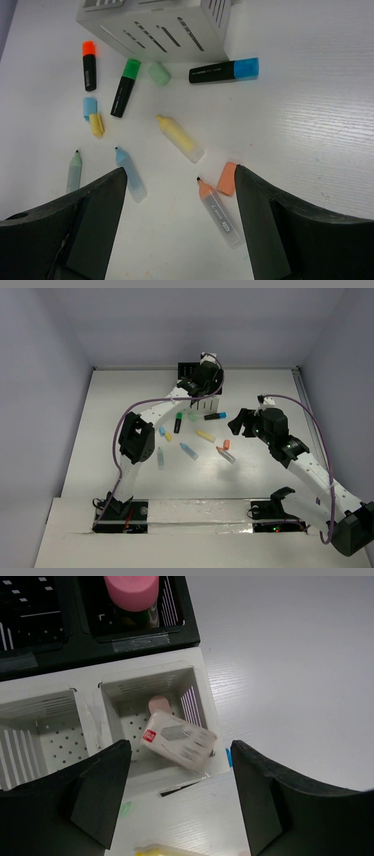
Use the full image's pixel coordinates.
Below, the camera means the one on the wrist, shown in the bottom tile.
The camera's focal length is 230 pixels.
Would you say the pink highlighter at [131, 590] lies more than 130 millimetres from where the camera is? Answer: yep
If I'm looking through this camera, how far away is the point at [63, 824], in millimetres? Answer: approx. 74 millimetres
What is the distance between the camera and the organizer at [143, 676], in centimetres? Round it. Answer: approx. 18 centimetres
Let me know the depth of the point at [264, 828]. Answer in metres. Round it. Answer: approx. 0.09 metres
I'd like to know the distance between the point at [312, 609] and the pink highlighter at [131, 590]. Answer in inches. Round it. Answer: approx. 13 inches
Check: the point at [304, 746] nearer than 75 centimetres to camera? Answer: yep
